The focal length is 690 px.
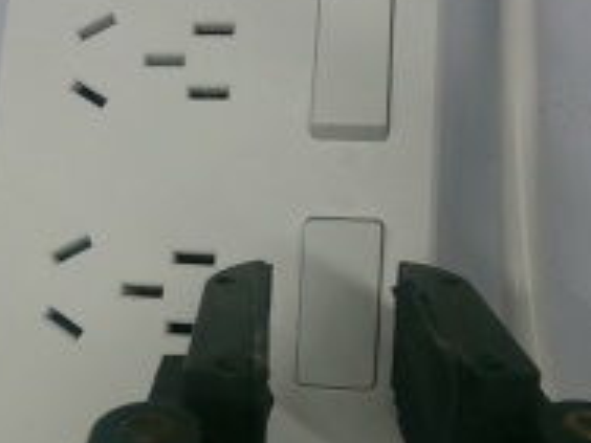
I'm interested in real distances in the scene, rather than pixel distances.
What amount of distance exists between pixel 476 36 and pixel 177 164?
0.071 meters

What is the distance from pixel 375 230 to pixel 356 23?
39 mm

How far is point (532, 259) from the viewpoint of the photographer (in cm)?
12.1

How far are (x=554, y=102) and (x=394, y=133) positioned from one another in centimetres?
4.4

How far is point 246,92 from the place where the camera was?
12.9cm

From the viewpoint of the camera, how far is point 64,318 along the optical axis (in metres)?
0.123

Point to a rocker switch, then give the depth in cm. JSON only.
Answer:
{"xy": [341, 300], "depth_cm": 11.7}

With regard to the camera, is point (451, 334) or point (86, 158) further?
point (86, 158)

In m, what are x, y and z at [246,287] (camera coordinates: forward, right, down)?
(0.089, -0.006, 0.009)

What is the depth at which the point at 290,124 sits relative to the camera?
0.127 metres

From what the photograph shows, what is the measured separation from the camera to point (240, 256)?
0.122 m

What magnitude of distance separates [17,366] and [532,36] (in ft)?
0.378

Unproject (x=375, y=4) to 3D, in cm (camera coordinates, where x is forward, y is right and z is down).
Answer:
(13.0, 1.5, -4.0)

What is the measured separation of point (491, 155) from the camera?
0.145 metres

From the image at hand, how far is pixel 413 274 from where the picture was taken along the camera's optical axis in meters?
0.096

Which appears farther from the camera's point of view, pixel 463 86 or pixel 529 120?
pixel 463 86

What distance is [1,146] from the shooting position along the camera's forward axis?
5.24 inches
